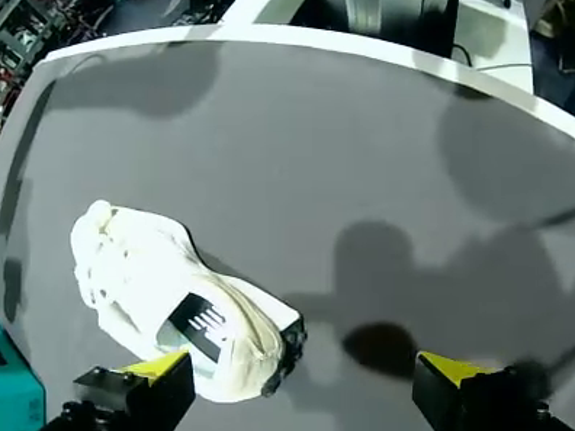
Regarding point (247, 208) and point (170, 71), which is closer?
point (247, 208)

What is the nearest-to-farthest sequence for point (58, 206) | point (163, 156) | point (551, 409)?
1. point (551, 409)
2. point (163, 156)
3. point (58, 206)

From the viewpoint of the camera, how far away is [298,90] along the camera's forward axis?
33.9cm

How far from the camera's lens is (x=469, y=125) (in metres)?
0.283

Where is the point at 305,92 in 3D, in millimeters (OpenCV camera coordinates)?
(18, -143, 336)

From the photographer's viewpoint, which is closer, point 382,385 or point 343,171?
point 382,385

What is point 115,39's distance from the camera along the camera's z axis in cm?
50.1

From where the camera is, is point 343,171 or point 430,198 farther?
point 343,171

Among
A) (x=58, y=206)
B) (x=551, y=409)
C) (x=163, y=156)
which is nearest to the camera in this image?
(x=551, y=409)

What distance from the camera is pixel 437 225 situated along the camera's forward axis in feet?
0.870

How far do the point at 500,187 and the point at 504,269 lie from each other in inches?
3.31

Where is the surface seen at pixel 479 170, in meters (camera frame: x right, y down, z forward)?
(0.194, -0.051, 0.268)

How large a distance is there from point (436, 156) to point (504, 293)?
15.4cm

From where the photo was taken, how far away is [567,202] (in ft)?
0.769

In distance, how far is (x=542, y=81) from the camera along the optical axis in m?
0.976

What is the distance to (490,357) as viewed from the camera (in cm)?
22.0

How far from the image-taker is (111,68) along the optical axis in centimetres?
45.7

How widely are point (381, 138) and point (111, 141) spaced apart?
1.220 feet

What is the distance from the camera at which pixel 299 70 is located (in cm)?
34.8

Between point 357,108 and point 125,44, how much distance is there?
48.7 cm

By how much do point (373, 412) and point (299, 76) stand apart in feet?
1.227

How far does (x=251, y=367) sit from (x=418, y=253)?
0.179 metres

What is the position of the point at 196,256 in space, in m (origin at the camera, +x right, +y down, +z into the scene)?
(-0.095, 0.041, 0.311)
